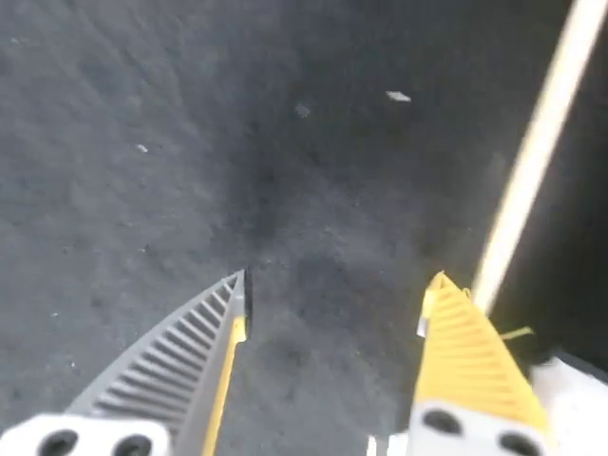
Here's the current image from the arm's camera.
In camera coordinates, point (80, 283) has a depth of 15.2 centimetres.
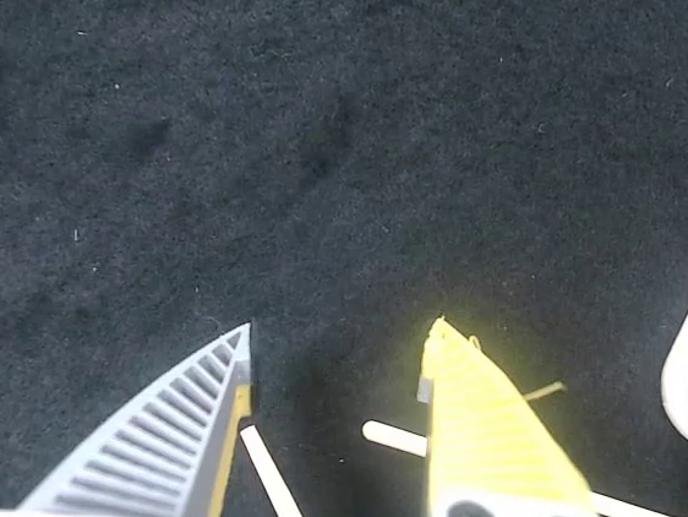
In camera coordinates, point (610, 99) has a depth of 20.4 centimetres.
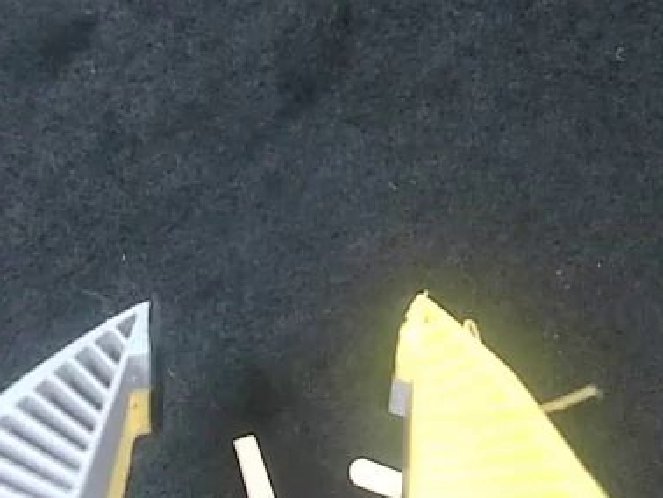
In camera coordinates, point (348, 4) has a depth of 18.3 centimetres.
